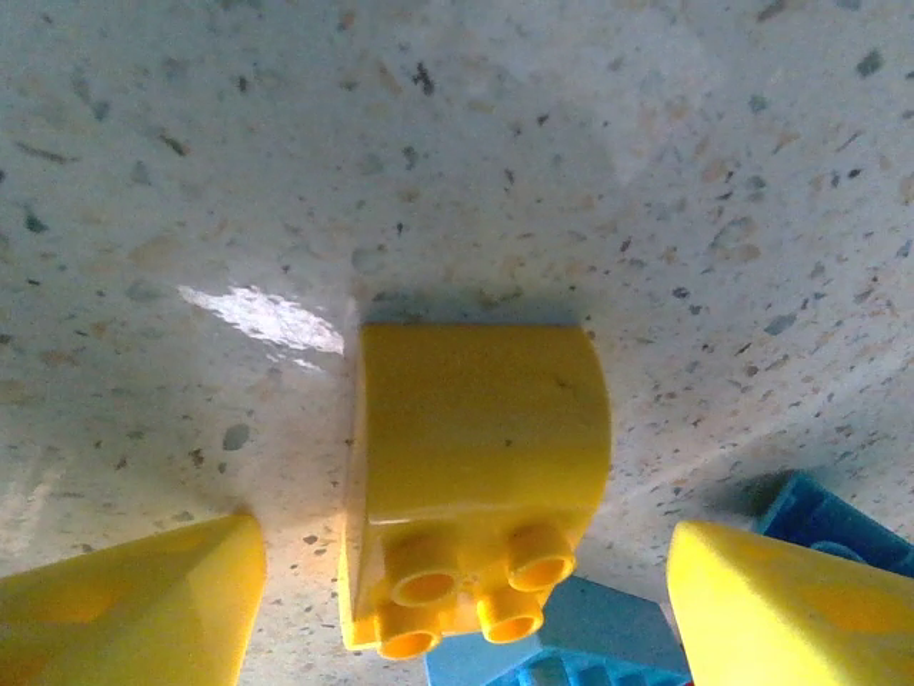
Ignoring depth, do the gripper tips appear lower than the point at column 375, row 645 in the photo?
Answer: Nope
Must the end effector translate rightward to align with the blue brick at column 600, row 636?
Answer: Yep
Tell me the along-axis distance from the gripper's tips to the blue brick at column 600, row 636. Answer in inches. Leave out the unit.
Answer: 0.4
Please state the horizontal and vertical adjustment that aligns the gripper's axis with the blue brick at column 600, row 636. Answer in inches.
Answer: 1.2 right and 1.5 down
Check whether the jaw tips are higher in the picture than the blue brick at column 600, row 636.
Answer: Yep
